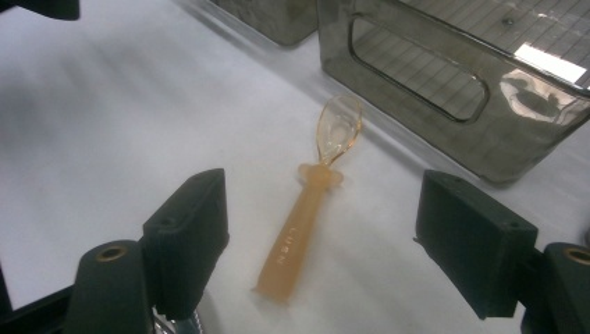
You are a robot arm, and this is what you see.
Please report the distance between the lens and the surface at (59, 249). Measure in cm. Round it.
19 centimeters

I'm wondering how far the surface at (59, 249) is from the surface at (355, 212). Measure in cm. Round it.
18 centimeters

The surface at (459, 226) is how far from the camera in cm? Round it.
8 centimeters

Is the surface at (355, 212) nearer to the camera than the surface at (452, 53), or the other way round?
the surface at (452, 53)

What's the distance to the surface at (238, 256) from the camera position in cm? Round it.
17 centimeters

Less than 11 centimeters between the lens and the surface at (20, 260)? True or false?
false

